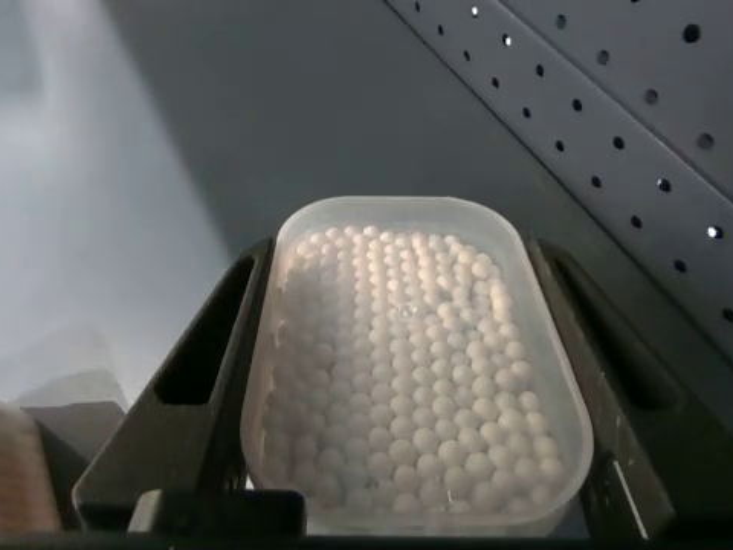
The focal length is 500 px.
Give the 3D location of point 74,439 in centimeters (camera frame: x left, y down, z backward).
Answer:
(10.6, 6.0, -18.1)

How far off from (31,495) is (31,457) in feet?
0.048

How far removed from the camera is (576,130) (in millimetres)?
220

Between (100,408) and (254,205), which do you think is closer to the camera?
(100,408)

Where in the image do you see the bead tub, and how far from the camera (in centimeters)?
(406, 367), 9.8 centimeters

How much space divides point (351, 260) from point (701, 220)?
143 millimetres

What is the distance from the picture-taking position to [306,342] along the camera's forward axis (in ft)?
0.336

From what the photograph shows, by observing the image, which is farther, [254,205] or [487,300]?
[254,205]

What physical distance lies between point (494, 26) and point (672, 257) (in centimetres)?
13.1

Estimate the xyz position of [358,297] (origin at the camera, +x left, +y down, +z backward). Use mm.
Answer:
(2, 5, -111)

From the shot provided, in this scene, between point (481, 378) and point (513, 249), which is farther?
point (513, 249)

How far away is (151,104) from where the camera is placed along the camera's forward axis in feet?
0.880

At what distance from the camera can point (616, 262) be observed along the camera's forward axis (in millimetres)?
217

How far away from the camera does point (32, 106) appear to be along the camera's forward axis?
267 mm

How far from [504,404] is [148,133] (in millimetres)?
236

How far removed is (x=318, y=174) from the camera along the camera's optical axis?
0.243m

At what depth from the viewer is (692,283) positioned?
0.198 m

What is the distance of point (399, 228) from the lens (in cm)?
12.5
